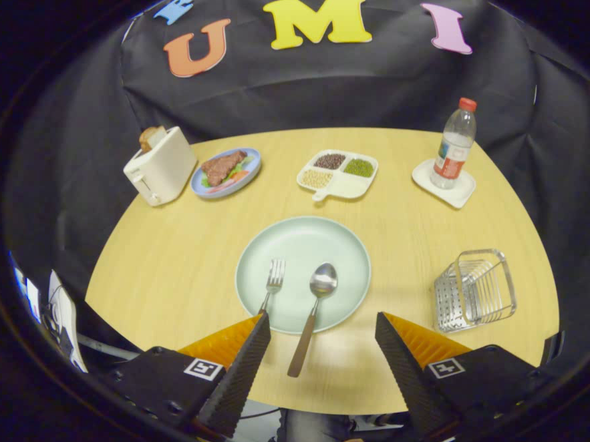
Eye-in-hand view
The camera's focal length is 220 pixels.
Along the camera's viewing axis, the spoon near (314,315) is 25.7 centimetres out.
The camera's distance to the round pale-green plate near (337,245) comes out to 33.4 centimetres.
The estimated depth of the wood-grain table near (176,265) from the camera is 38.0 centimetres.
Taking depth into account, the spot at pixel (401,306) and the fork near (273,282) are 19.0 centimetres apart.
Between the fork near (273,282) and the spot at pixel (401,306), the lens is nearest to the spot at pixel (401,306).
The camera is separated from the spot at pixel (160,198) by 48.8 centimetres.
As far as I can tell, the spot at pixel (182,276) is 36.0 centimetres from the camera.
